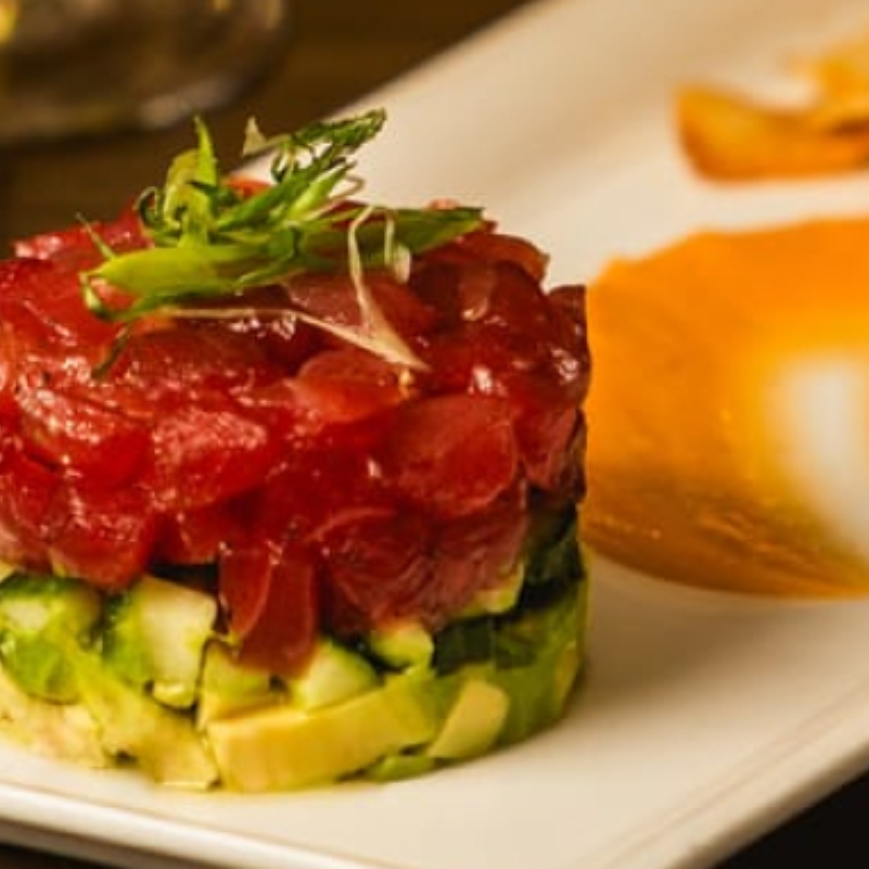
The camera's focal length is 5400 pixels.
(1) Which is more close to camera, the orange sauce smear or the green avocado cube at 324,735?
Solution: The green avocado cube.
(2) Estimate depth: the tuna tartare stack.
Solution: 0.594 m.
(3) Depth reading at the diced avocado layer?
Solution: 0.597 m.
(4) Less than 0.39 m from the camera: is that where the microgreen garnish is? Yes or no?
Solution: No.
(5) What distance is pixel 392,610 from the camera at?
Solution: 0.598 m.
(6) Compute the depth of pixel 697,656 in camera coordinates.
Solution: 0.641 m.
